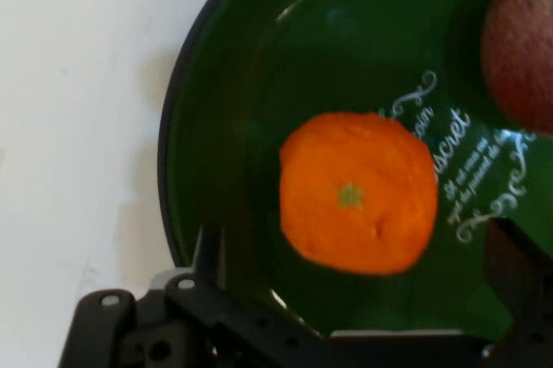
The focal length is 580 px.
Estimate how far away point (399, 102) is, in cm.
24.3
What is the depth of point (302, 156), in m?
0.211
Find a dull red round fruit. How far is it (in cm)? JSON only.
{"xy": [517, 36], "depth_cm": 19.2}
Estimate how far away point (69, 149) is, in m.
0.276
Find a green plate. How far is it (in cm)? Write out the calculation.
Position in the image: (352, 12)
Opposite edges: (163, 120), (505, 120)
Apparent span = 505 - 163 = 342 px
Physical span: about 13.7 cm
Distance from the camera = focal length * physical span / apparent span = 580 * 13.7 / 342 = 23.2 cm
